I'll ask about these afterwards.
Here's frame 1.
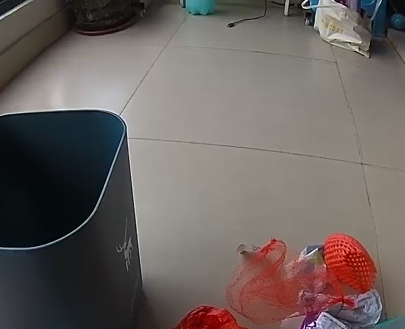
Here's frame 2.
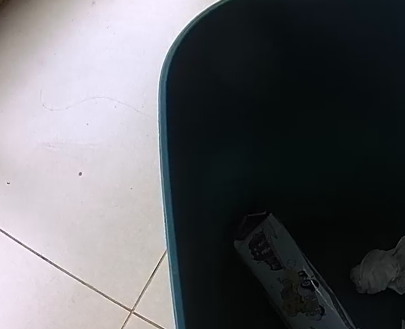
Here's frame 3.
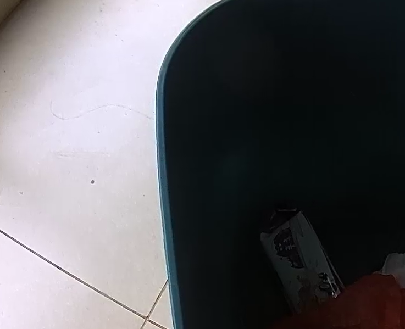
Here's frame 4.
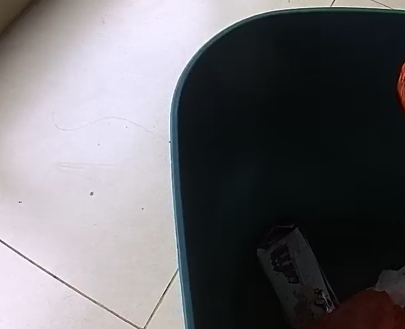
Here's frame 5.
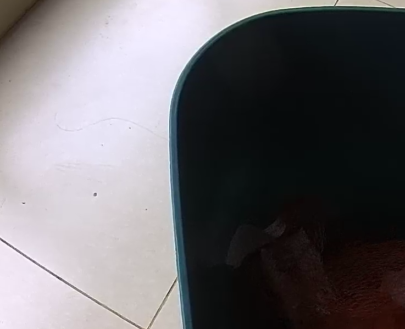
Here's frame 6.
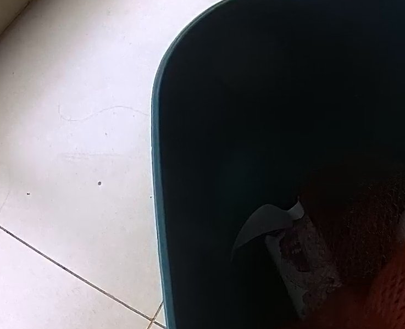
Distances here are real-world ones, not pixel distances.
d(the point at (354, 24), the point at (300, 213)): 165mm
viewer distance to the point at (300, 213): 308mm
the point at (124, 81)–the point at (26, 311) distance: 300mm
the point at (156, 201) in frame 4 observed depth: 439mm
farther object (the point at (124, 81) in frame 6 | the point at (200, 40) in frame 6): the point at (124, 81) in frame 6
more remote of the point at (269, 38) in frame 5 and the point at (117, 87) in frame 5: the point at (117, 87) in frame 5
